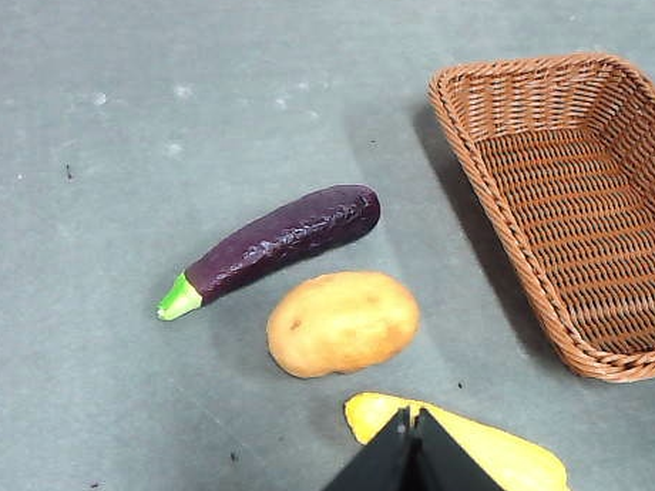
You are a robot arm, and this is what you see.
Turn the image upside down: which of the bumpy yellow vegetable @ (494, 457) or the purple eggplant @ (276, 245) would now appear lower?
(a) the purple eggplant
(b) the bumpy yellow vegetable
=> a
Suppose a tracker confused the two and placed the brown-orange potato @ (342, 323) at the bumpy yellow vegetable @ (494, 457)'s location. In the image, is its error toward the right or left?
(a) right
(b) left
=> a
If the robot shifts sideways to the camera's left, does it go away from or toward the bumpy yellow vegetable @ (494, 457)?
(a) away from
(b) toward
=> a
